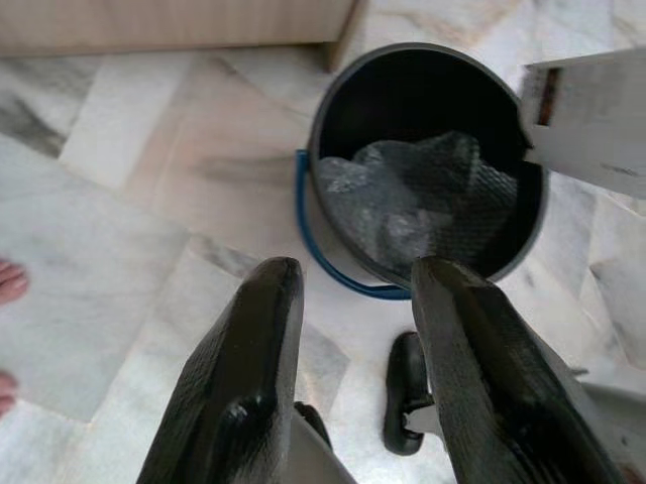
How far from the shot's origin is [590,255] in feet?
2.736

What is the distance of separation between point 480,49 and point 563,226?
1.320ft

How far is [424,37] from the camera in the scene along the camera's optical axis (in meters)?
0.808

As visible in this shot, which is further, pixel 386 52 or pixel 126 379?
pixel 126 379

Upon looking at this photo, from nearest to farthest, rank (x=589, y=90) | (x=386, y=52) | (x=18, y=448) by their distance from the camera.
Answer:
(x=589, y=90) < (x=386, y=52) < (x=18, y=448)

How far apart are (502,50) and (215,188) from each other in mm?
662

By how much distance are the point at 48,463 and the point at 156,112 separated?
0.539 m

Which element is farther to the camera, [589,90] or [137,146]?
[137,146]

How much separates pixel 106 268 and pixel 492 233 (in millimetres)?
556

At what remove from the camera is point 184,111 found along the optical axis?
2.232 ft

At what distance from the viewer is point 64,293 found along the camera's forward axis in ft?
1.956

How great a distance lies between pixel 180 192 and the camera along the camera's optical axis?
0.658 meters

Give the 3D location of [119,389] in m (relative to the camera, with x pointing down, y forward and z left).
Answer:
(0.216, 0.588, 0.298)

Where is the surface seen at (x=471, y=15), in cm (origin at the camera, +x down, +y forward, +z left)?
(-47.3, 84.5, -30.7)

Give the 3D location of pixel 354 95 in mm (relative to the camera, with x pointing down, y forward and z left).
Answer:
(-180, 501, -37)

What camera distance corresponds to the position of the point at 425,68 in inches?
19.60

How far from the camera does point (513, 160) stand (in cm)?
51.7

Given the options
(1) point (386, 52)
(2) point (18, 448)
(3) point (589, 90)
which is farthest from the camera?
(2) point (18, 448)

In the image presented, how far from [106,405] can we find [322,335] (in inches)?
13.02

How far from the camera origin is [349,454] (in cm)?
64.5

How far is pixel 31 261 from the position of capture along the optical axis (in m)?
0.595

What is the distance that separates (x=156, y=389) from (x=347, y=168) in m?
0.438

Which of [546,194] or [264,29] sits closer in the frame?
[546,194]
